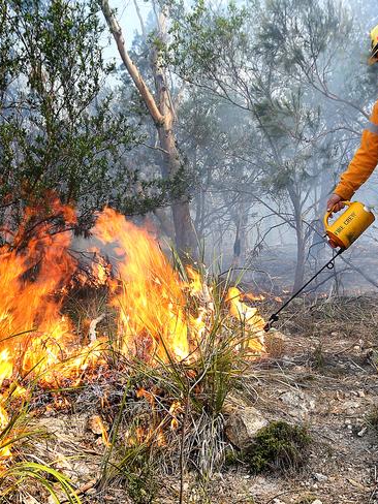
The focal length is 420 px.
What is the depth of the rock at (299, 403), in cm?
248.6
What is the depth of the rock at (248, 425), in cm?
208.9
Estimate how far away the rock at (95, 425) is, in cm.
216.4
